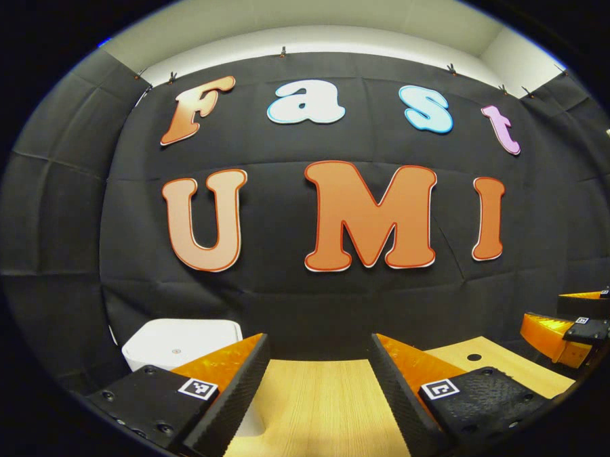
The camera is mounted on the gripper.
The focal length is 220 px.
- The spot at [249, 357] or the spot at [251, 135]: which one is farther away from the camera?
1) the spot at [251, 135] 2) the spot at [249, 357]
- 1
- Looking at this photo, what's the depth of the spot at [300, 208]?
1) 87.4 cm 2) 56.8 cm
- 2
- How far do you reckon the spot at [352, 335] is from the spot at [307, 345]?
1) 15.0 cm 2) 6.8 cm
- 1
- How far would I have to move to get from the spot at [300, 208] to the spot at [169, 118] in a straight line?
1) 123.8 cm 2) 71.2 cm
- 2
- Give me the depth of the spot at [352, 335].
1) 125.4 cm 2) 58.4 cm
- 2
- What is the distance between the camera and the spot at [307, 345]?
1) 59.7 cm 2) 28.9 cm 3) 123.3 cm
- 1
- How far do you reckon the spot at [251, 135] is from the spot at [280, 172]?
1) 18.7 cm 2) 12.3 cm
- 1
